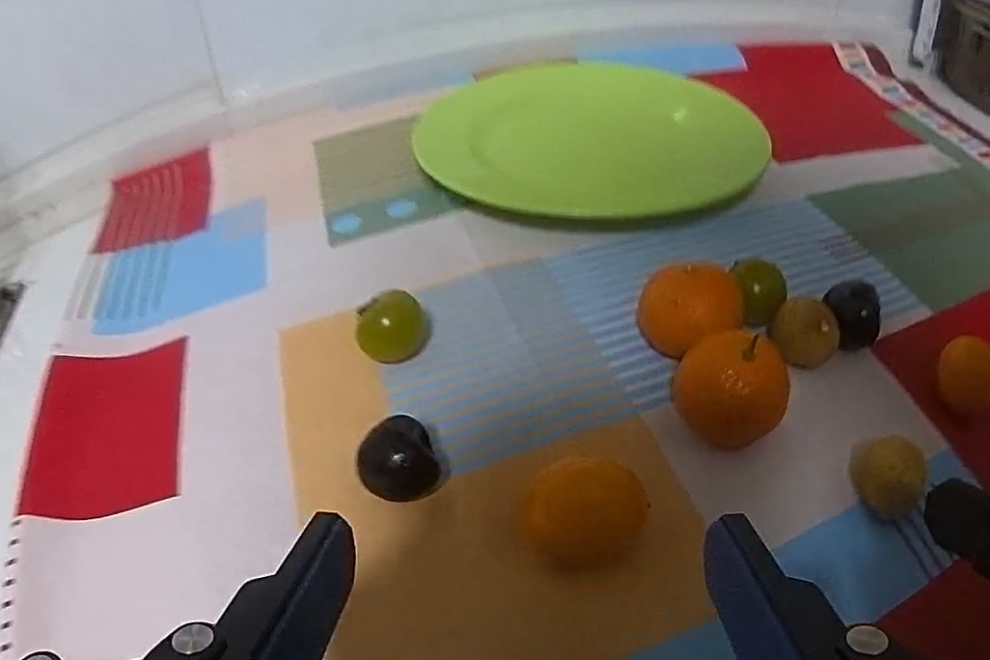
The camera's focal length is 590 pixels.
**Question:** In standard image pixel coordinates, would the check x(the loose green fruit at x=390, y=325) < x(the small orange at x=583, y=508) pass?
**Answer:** yes

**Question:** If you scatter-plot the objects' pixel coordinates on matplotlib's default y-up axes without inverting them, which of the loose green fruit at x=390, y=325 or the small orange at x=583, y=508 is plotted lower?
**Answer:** the loose green fruit

